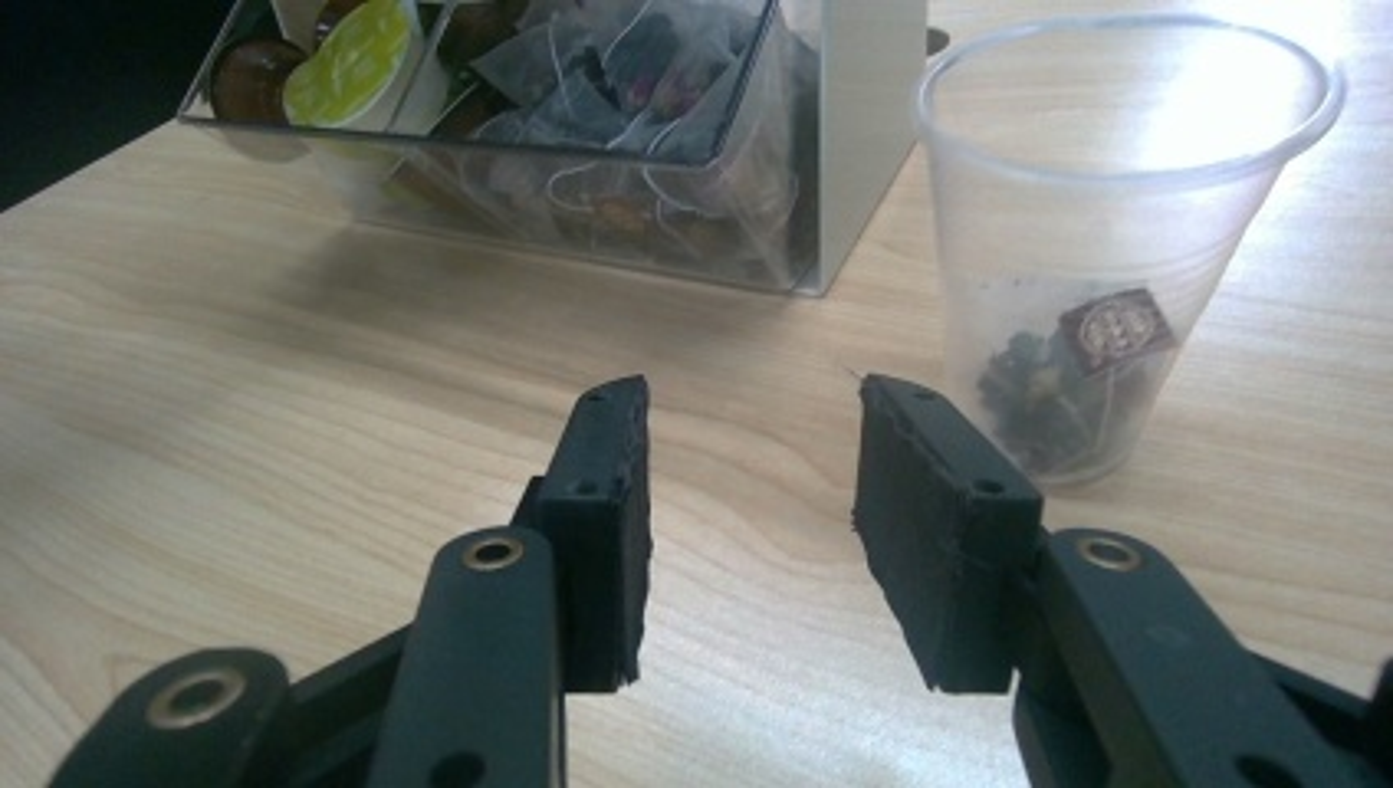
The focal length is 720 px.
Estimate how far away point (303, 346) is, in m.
0.299
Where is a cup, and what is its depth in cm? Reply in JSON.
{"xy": [1115, 126], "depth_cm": 16.0}
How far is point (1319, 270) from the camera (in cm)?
21.5
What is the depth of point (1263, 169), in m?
0.116
